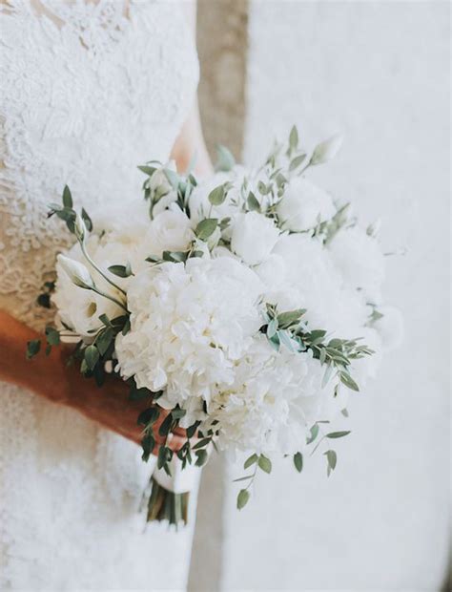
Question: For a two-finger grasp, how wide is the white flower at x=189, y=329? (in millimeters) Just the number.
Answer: 130

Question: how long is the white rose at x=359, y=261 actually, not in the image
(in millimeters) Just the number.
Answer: 77

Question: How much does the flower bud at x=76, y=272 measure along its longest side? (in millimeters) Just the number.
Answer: 41

